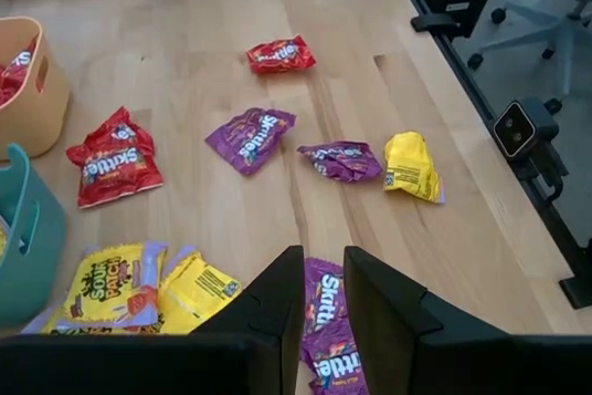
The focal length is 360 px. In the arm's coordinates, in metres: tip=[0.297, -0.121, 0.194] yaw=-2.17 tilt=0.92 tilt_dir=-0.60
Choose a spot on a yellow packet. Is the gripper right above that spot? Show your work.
Yellow packet: pixel (411, 174)
Where the gripper would land: (313, 359)
Gap right in the picture ≈ 0.097 m
Gap up in the picture ≈ 0.161 m
Picture right, in the arm's axes = (cos(yaw), sin(yaw)) = (cos(-2.17), sin(-2.17)) = (-0.564, -0.826)
Picture up, in the arm's axes = (-sin(yaw), cos(yaw)) = (0.826, -0.564)
Move = gap right × picture right + gap up × picture up = 0.097 × (-0.564, -0.826) + 0.161 × (0.826, -0.564) = (0.078, -0.171) m
New position = tip + move = (0.297, -0.121) + (0.078, -0.171) = (0.375, -0.292) m
Length of the move = √(0.078² + (-0.171)²) = 0.188 m
Lined up (within 0.02 m)? 0.188 ≥ 0.02, so no
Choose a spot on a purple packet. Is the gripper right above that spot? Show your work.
Purple packet: pixel (244, 139)
Where the gripper would land: (313, 359)
Gap right in the picture ≈ -0.068 m
Gap up in the picture ≈ 0.219 m
Picture right, in the arm's axes = (cos(yaw), sin(yaw)) = (cos(-2.17), sin(-2.17)) = (-0.564, -0.826)
Picture up, in the arm's axes = (-sin(yaw), cos(yaw)) = (0.826, -0.564)
Move = gap right × picture right + gap up × picture up = -0.068 × (-0.564, -0.826) + 0.219 × (0.826, -0.564) = (0.219, -0.067) m
New position = tip + move = (0.297, -0.121) + (0.219, -0.067) = (0.516, -0.188) m
Length of the move = √(0.219² + (-0.067)²) = 0.229 m
Lined up (within 0.02 m)? 0.229 ≥ 0.02, so no
